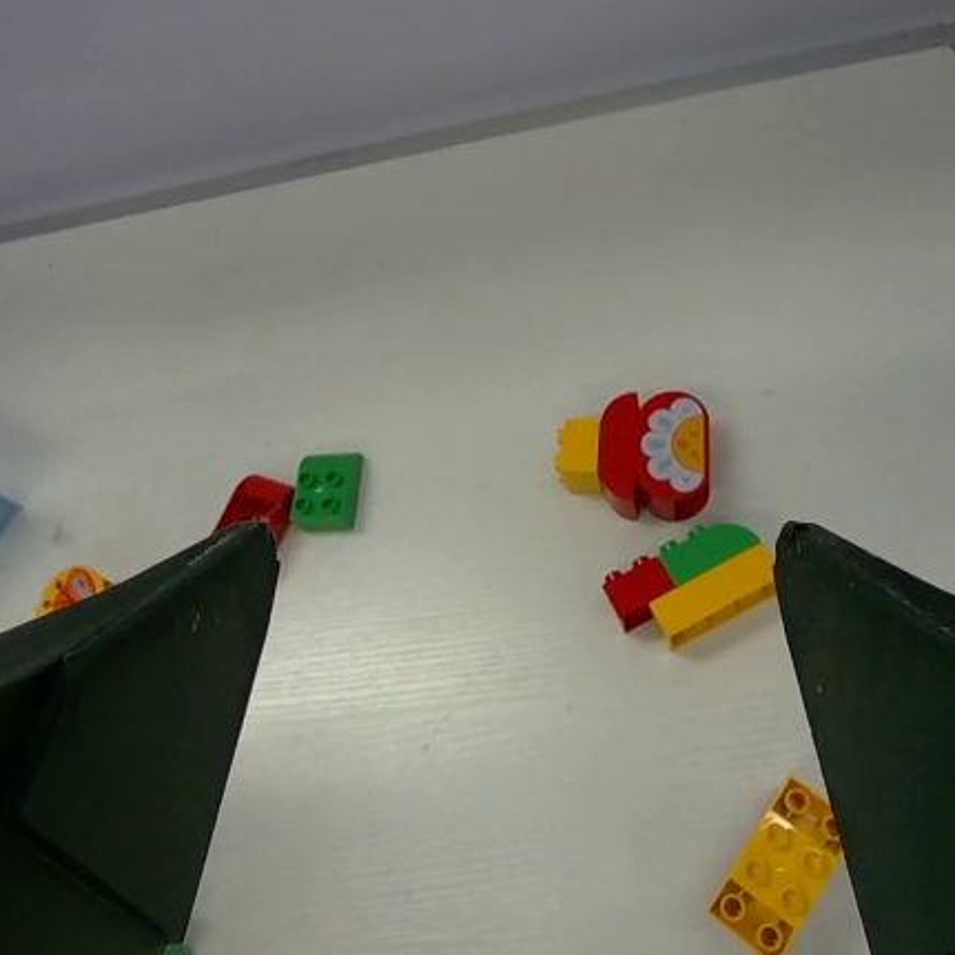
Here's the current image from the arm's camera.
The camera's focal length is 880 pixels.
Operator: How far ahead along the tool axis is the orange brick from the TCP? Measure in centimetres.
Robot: About 1.1 centimetres
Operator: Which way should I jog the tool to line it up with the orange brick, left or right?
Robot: Right
